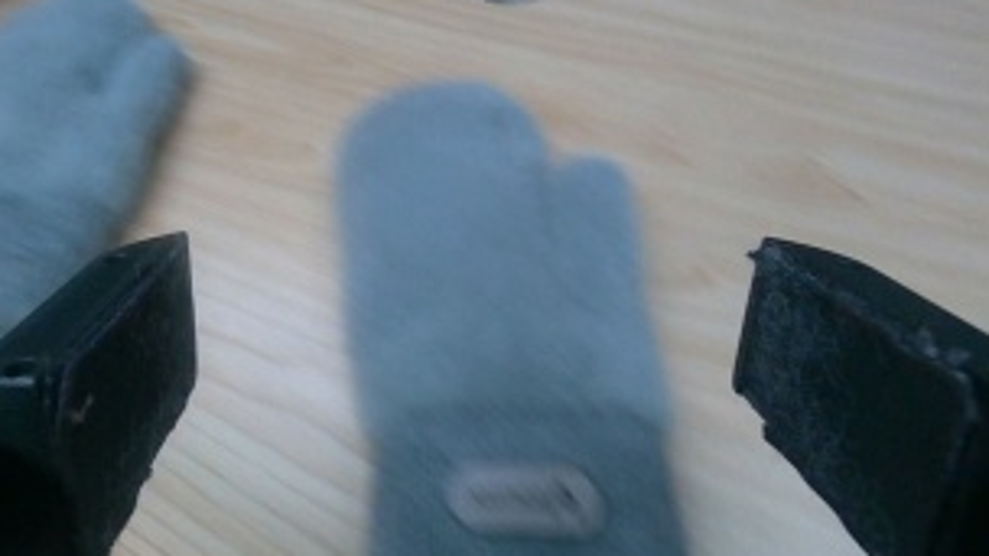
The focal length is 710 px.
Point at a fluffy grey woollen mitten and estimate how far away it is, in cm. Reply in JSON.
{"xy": [528, 534], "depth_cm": 17.2}
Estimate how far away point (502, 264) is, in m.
0.228
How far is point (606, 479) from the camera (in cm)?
18.2
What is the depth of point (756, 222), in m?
0.274
